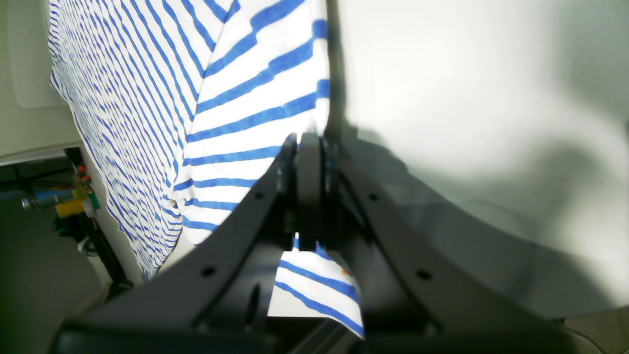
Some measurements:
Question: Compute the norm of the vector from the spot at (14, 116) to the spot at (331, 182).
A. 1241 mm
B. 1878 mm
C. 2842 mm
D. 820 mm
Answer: D.

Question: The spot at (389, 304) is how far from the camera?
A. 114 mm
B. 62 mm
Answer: B.

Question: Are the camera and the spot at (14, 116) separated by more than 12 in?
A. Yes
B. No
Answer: A.

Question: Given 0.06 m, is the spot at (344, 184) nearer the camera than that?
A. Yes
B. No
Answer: B.

